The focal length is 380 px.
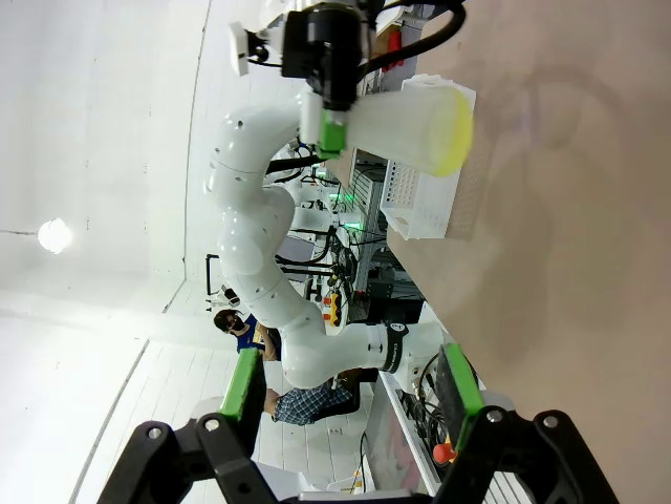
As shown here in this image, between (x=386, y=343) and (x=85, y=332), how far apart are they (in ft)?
11.983

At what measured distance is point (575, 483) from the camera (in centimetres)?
7.4

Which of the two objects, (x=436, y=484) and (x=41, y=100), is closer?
(x=436, y=484)

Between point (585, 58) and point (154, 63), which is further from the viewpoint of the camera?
point (154, 63)

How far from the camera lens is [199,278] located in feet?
15.175

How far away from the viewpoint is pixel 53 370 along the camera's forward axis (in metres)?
2.625

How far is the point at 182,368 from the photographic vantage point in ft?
10.549

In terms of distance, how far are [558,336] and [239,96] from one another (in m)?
4.224

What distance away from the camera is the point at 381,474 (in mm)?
1047

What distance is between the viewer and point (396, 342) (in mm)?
880

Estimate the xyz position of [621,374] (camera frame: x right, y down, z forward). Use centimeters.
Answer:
(25.4, 10.5, 26.1)

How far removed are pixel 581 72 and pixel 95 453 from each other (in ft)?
10.222

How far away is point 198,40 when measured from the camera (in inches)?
139.81

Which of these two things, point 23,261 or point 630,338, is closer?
point 630,338

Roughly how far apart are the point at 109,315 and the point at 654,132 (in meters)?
4.473

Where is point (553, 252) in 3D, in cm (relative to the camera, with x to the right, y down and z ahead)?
(24.3, -0.5, 38.2)

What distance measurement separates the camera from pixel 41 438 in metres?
1.937

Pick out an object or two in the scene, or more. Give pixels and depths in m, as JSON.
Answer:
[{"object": "flask", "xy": [404, 119], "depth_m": 0.361}, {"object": "solutions", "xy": [459, 131], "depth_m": 0.366}]
